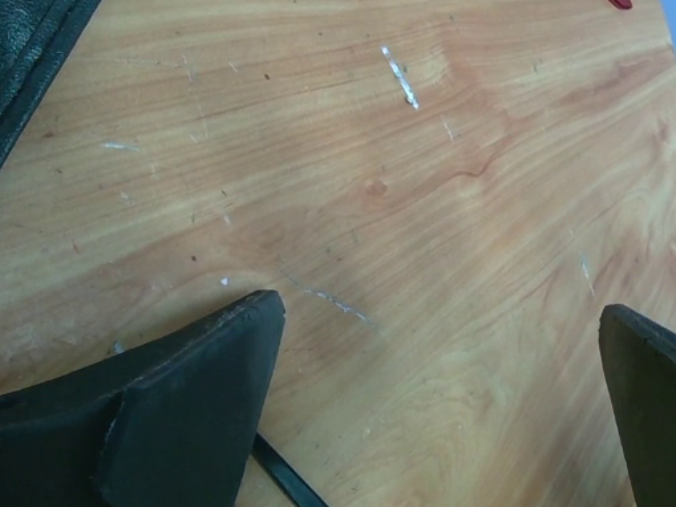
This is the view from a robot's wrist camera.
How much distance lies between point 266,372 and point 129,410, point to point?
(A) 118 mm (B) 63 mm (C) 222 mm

B

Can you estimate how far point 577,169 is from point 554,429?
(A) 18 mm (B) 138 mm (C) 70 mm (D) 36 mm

B

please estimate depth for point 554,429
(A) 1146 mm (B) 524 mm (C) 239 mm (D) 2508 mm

C

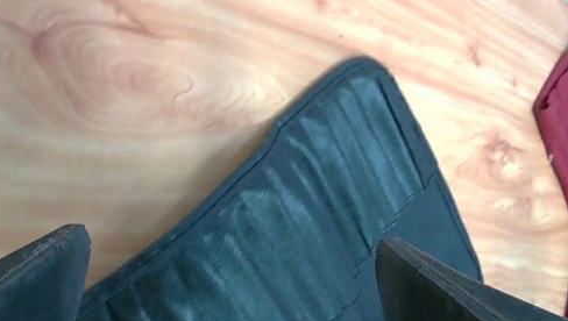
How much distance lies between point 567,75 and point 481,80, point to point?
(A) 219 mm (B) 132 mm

B

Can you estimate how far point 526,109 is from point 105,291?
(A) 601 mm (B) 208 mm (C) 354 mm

C

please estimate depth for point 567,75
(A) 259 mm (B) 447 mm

B

